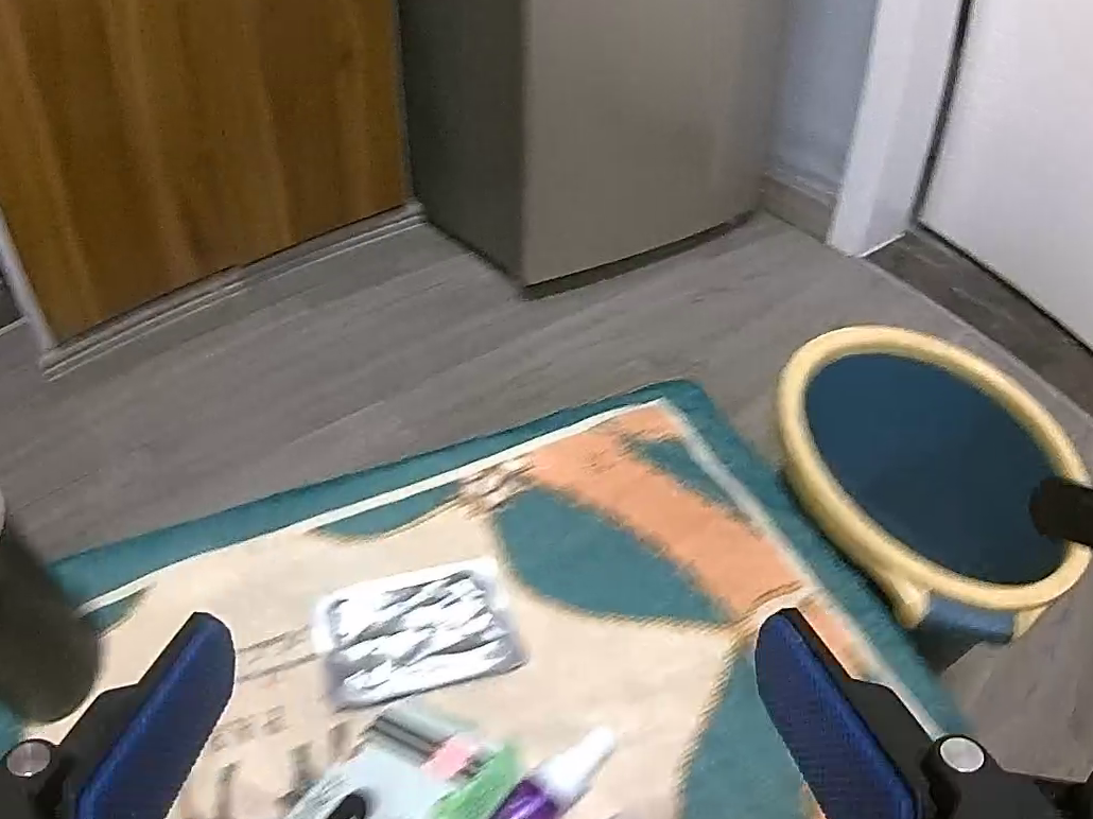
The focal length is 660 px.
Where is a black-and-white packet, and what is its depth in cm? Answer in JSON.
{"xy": [417, 628], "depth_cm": 32.1}
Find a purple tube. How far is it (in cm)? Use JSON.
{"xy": [548, 789], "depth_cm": 23.9}
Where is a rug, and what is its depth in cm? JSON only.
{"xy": [610, 557], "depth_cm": 35.3}
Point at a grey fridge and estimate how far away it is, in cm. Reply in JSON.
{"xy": [610, 2], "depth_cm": 68.3}
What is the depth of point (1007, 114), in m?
0.90
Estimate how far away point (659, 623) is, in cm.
32.2
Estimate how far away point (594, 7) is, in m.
0.68
